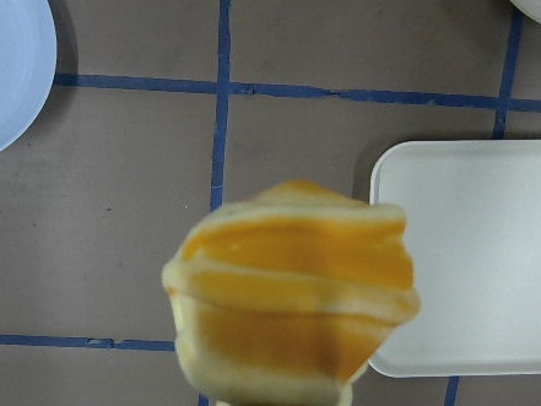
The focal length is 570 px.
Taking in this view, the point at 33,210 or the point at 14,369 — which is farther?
the point at 14,369

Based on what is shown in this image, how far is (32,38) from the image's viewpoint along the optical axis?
0.439 metres

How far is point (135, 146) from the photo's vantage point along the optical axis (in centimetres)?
47.1

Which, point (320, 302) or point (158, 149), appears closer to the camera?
point (320, 302)

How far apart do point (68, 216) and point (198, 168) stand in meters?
0.120

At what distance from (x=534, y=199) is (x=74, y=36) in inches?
16.20

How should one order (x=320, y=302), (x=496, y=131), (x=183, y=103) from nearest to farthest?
(x=320, y=302), (x=183, y=103), (x=496, y=131)

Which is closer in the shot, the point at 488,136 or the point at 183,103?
the point at 183,103

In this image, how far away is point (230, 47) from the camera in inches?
18.07

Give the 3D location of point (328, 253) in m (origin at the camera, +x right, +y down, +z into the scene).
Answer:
(0.015, 0.013, 0.146)

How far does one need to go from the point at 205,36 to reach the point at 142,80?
6.2 centimetres

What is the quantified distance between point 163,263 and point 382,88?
0.238 meters

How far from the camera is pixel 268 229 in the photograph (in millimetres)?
147

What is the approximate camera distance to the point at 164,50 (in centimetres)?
45.5

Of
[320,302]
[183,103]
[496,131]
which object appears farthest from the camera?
[496,131]

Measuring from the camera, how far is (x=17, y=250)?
481 millimetres

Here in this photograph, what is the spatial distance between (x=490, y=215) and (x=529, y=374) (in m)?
0.168

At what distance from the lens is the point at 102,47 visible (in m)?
0.450

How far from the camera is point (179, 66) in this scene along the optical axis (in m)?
0.459

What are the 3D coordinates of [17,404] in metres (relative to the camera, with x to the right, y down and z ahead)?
(-0.236, 0.188, 0.514)

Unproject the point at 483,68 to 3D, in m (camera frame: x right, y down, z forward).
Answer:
(0.175, -0.111, 0.483)

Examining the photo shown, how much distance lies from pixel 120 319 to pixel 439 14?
1.229 ft

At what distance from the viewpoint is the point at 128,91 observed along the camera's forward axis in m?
0.460
